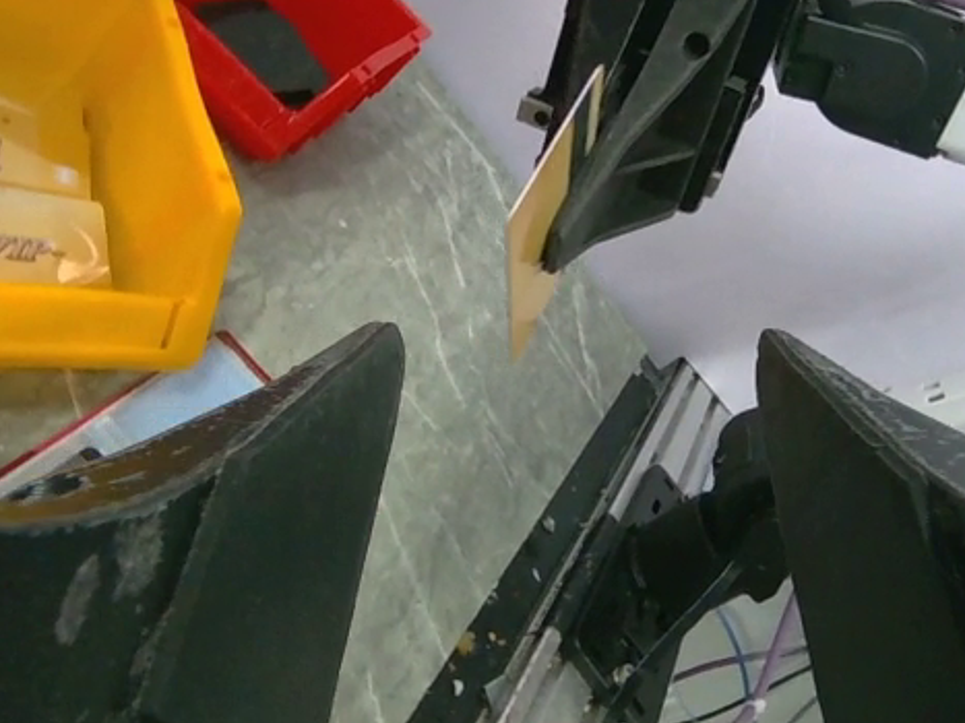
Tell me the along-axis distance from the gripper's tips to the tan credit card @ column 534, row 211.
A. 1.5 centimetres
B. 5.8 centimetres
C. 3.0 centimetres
B
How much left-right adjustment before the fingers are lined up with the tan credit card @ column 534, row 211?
Left: 1.5 centimetres
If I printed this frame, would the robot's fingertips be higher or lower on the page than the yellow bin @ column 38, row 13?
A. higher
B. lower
B
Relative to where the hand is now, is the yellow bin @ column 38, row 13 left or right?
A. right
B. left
B
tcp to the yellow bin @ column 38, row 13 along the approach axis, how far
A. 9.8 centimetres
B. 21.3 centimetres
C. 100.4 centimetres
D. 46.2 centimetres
B
